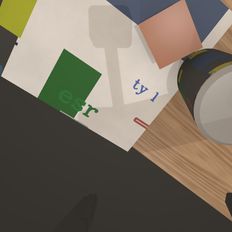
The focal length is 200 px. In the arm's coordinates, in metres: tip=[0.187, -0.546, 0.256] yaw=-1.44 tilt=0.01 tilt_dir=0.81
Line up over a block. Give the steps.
Block: pixel (171, 34)
Going straight down, the gripper lands at: (153, 112)
Error right in the image: about 0.016 m
Error up in the image: about 0.103 m
Image right, in the arm's axes = (cos(yaw), sin(yaw)) = (cos(-1.44), sin(-1.44)) = (0.130, -0.991)
Image up, in the arm's axes = (-sin(yaw), cos(yaw)) = (0.991, 0.130)
Move = error right * image right + error up * image up = 0.016 * (0.130, -0.991) + 0.103 * (0.991, 0.130) = (0.104, -0.002) m
New position = tip + move = (0.187, -0.546) + (0.104, -0.002) = (0.291, -0.548) m
Length of the move = sqrt(0.104^2 + (-0.002)^2) = 0.104 m
Lined up before moving (within 0.02 m)? 0.104 >= 0.02, so no
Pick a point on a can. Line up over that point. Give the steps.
Can: pixel (229, 95)
Going straight down, the gripper lands at: (153, 112)
Error right in the image: about 0.056 m
Error up in the image: about 0.060 m
Image right, in the arm's axes = (cos(yaw), sin(yaw)) = (cos(-1.44), sin(-1.44)) = (0.130, -0.991)
Image up, in the arm's axes = (-sin(yaw), cos(yaw)) = (0.991, 0.130)
Move = error right * image right + error up * image up = 0.056 * (0.130, -0.991) + 0.060 * (0.991, 0.130) = (0.067, -0.048) m
New position = tip + move = (0.187, -0.546) + (0.067, -0.048) = (0.254, -0.594) m
Length of the move = sqrt(0.067^2 + (-0.048)^2) = 0.082 m
Lined up before moving (within 0.02 m)? 0.082 >= 0.02, so no
